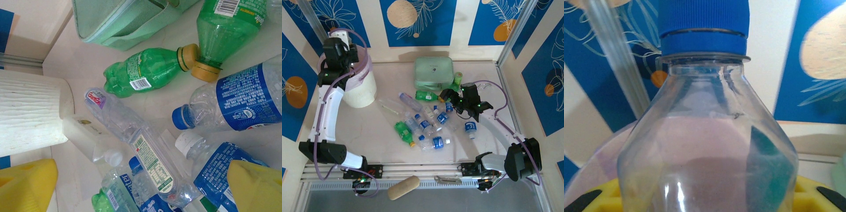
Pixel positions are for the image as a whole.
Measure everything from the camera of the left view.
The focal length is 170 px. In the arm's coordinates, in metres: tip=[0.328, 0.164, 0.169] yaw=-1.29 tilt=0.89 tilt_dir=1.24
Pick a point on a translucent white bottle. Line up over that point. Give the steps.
Translucent white bottle: pixel (88, 138)
Where the gripper would land: (236, 134)
Offset right in the image ≈ -0.256 m
Offset up in the image ≈ -0.035 m
Image right, in the arm's axes = (cos(yaw), sin(yaw)) = (cos(-1.29), sin(-1.29)) = (0.277, -0.961)
Image up, in the arm's axes = (-sin(yaw), cos(yaw)) = (0.961, 0.277)
Move = offset right · image right + offset up · image up = -0.256 · (0.277, -0.961) + (-0.035) · (0.961, 0.277) = (-0.105, 0.236) m
Target = tip + move = (0.328, 0.164) + (-0.105, 0.236) = (0.223, 0.400) m
Distance to move = √((-0.105)² + 0.236²) = 0.258 m
Already lined up (within 0.02 m)? 0.258 ≥ 0.02, so no
